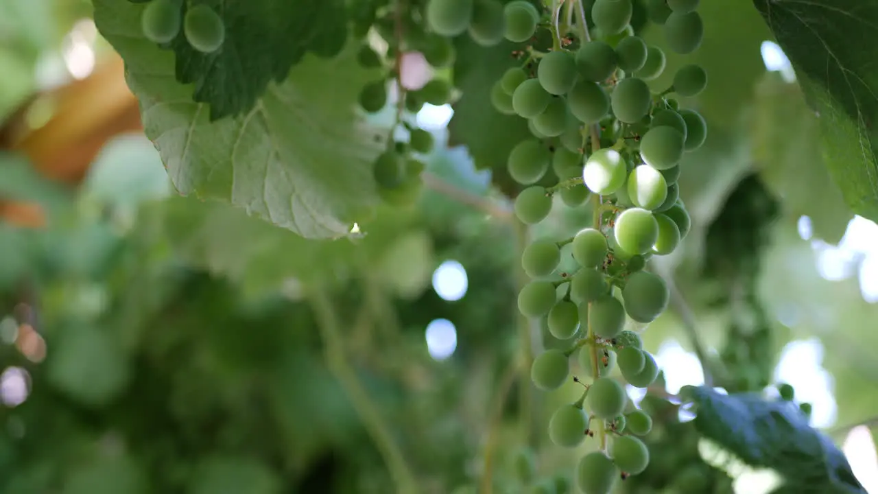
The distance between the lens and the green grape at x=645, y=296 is 28.9 centimetres.
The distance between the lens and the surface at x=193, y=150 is 35.7 centimetres.
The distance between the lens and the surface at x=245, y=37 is 35.1 centimetres.
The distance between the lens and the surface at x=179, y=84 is 35.1 centimetres.
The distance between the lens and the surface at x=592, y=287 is 29.5 centimetres.
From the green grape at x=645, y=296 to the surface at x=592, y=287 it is 1.4 centimetres.
